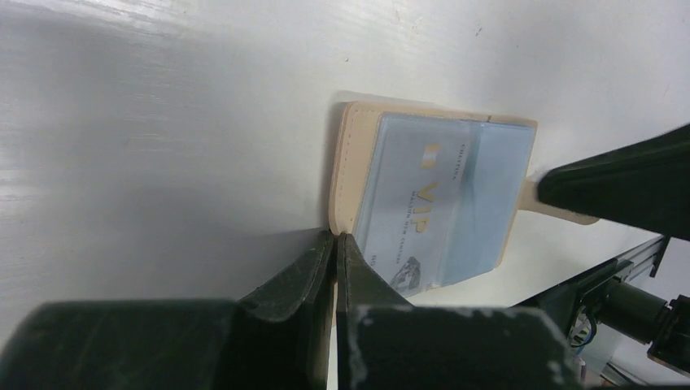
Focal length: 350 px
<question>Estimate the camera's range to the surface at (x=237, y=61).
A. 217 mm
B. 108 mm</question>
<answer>B</answer>
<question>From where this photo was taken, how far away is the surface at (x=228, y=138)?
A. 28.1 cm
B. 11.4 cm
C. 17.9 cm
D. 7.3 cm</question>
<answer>B</answer>
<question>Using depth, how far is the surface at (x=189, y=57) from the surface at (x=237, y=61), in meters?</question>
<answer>0.014 m</answer>
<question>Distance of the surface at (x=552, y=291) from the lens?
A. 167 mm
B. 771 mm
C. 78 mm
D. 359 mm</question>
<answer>D</answer>
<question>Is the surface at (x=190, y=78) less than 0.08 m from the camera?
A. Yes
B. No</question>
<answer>B</answer>
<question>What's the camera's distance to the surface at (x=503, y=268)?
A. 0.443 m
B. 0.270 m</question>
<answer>B</answer>
